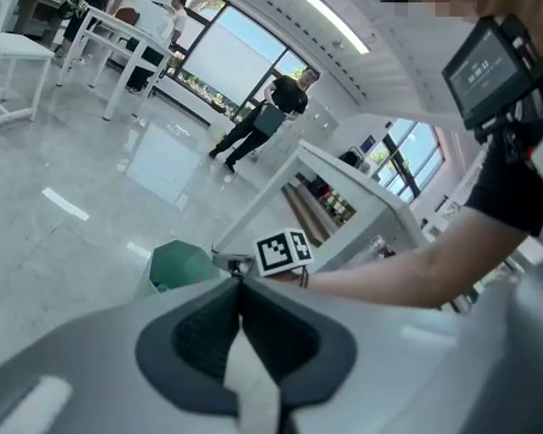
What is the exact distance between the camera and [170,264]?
21.06 inches

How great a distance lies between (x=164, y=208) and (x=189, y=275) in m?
0.54

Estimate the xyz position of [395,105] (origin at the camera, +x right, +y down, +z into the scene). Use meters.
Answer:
(2.500, -2.015, 2.854)

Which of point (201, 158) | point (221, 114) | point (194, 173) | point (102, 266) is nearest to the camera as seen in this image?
point (102, 266)

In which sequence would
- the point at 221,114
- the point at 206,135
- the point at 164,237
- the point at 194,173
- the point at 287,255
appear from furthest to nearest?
the point at 221,114 > the point at 206,135 > the point at 194,173 > the point at 164,237 > the point at 287,255

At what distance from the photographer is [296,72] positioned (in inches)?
130.19

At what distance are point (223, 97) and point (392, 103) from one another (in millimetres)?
3540

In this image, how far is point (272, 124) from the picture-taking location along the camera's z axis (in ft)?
6.04

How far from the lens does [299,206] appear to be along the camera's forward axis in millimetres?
3053

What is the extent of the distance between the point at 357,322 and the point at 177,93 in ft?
14.09

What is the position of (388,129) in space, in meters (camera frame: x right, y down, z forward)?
(3.204, -2.182, 4.200)

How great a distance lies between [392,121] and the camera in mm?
4111

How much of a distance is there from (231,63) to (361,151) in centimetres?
379.7

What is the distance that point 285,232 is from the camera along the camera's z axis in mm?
296

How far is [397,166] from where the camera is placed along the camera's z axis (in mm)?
5095

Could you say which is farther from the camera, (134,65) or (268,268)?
(134,65)

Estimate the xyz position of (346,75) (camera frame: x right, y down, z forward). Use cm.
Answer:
(179.5, -300.4, 321.9)

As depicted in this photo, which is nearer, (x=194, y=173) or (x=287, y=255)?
(x=287, y=255)

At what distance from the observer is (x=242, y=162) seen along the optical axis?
10.002 feet

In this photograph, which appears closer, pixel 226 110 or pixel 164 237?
pixel 164 237

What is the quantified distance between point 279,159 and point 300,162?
3077 millimetres

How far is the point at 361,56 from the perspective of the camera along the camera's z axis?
7.775 ft

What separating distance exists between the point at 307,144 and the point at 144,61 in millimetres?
1582
